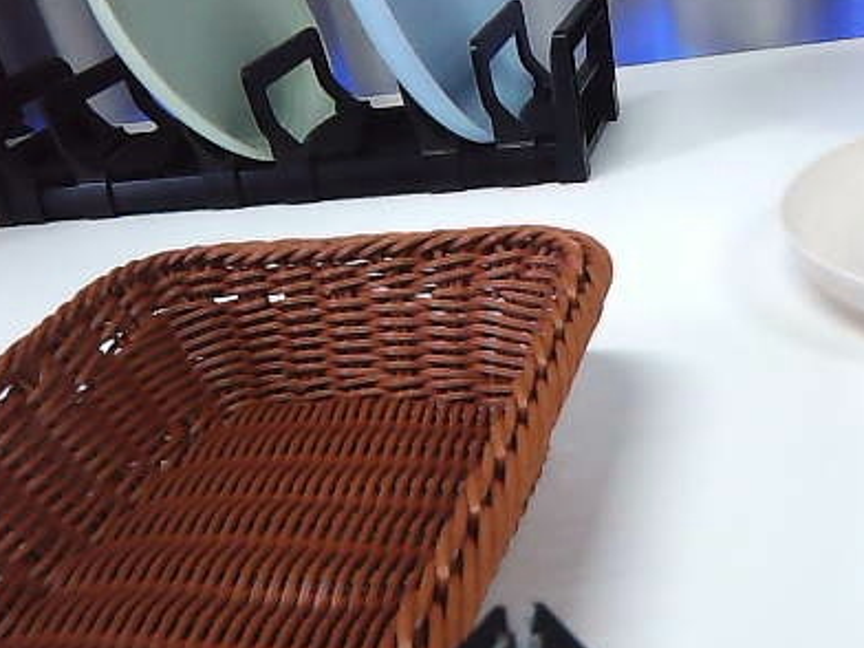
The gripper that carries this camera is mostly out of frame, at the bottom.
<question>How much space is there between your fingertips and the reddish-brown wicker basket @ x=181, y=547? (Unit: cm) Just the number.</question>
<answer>21.7</answer>
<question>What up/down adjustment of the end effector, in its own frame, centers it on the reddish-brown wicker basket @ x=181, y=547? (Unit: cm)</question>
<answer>7.6 down</answer>
